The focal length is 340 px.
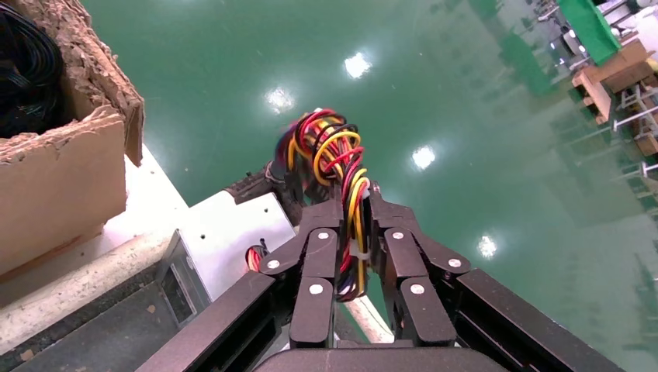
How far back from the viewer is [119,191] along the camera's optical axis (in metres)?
0.281

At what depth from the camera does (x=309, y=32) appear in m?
1.897

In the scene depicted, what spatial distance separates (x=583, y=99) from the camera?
3.696 metres

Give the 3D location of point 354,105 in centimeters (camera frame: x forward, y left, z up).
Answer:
(176.8, -11.9, 44.0)

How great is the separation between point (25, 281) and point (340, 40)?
1.927 metres

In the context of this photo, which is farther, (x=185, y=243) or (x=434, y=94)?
(x=434, y=94)

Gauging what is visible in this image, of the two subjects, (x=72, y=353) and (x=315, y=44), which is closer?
(x=72, y=353)

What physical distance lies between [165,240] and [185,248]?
0.228 feet

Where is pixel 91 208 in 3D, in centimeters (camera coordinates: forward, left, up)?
(27.0, 19.3, -1.5)

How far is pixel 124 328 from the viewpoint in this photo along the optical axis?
33.2 cm

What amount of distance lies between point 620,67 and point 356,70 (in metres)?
3.333

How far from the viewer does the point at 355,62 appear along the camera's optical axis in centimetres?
192.4

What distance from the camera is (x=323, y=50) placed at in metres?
1.865

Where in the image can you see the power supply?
(226, 233)

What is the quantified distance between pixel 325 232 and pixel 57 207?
22.6cm

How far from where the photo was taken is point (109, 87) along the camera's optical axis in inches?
8.79

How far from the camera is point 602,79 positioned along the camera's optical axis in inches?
142.69
